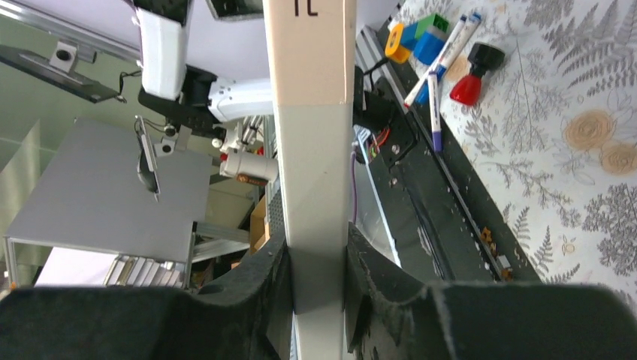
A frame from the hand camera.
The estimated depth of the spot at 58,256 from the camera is 1944 millimeters.
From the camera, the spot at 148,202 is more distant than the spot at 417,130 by 1761 millimeters.
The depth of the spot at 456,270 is 398 millimeters.
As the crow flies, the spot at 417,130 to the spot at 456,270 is 229 millimeters.
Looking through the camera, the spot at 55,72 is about 672 millimeters away.
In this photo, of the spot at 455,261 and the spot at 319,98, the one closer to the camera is the spot at 319,98.
